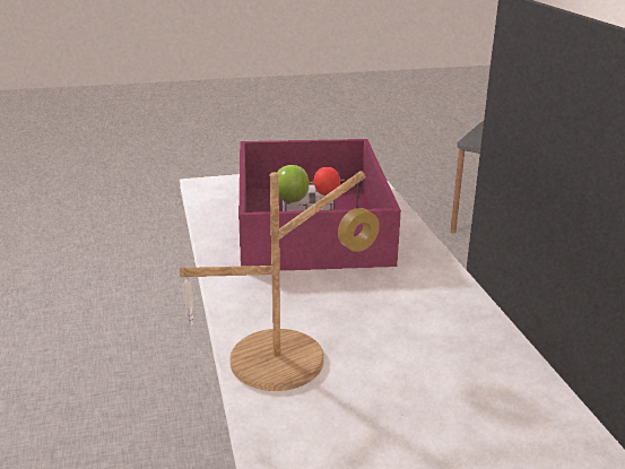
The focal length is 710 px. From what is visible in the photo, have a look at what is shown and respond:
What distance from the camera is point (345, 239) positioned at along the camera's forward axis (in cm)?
105.2

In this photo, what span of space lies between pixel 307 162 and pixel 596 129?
2.087ft

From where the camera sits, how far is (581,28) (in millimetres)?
1435

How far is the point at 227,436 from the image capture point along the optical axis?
2.190 meters

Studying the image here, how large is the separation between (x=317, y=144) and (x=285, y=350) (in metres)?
0.678

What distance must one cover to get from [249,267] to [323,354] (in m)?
0.204

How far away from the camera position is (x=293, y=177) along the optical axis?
1.429m

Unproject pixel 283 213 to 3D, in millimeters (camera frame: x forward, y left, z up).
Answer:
(1296, 54, 39)

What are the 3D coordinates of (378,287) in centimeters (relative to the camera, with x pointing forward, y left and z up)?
(129.5, -12.0, -9.7)

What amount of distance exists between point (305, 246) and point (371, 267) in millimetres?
136

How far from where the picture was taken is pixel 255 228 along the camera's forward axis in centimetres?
130.2

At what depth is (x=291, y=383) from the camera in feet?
3.383

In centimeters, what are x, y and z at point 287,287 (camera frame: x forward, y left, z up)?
(129.3, 4.5, -9.7)

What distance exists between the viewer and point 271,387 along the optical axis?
1.028 metres

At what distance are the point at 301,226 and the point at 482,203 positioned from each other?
0.815m

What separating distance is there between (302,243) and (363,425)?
43.8 cm

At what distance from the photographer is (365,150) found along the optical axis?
5.361ft

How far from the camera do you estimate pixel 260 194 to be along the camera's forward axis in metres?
1.657
